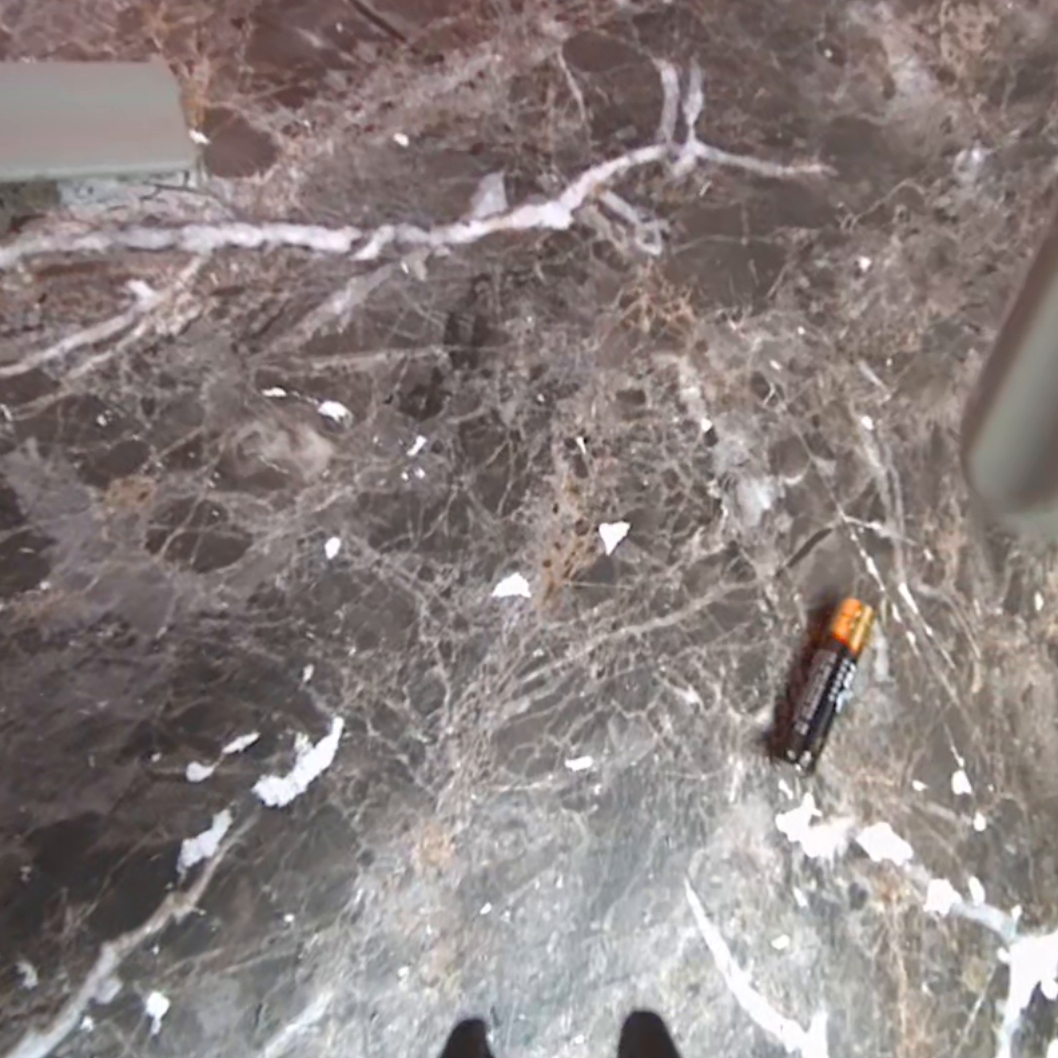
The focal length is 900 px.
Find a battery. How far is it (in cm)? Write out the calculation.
Location: (830, 672)
Edge pixels: (791, 765), (857, 600)
Size in pixels = sqrt((857 - 791)^2 + (765 - 600)^2) = 178 px
Actual size: about 4.2 cm
Distance from the camera = focal length * actual size / size in pixels = 900 * 4.2 / 178 = 21.2 cm
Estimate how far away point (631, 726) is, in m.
0.210
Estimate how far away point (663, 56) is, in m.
0.247
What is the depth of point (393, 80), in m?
0.220
